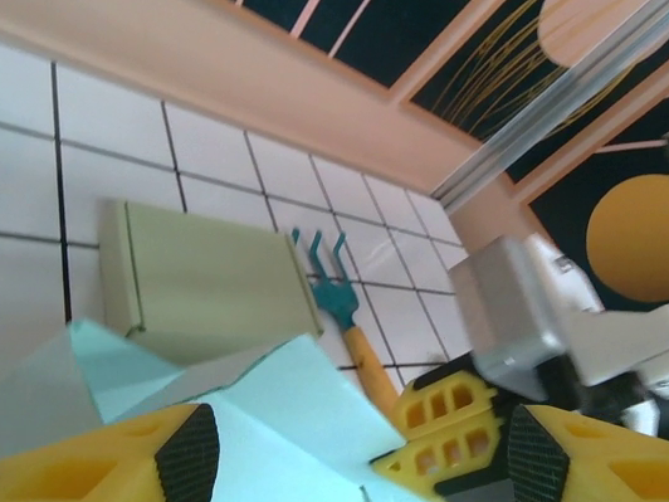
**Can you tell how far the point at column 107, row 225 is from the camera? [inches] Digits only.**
13.7

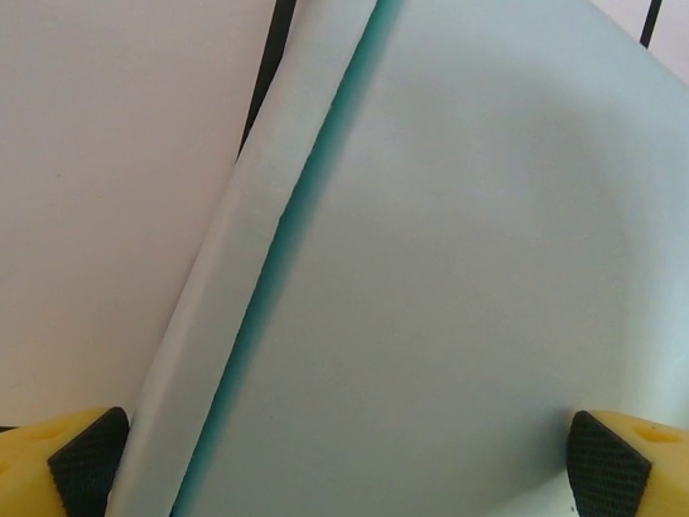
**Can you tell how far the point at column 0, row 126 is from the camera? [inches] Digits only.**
3.4

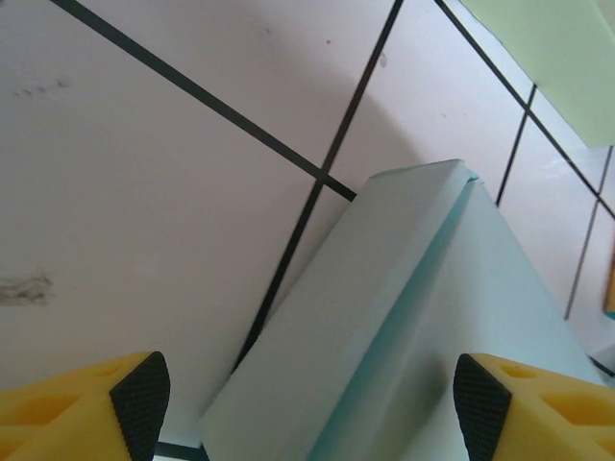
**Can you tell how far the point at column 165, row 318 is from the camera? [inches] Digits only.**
4.4

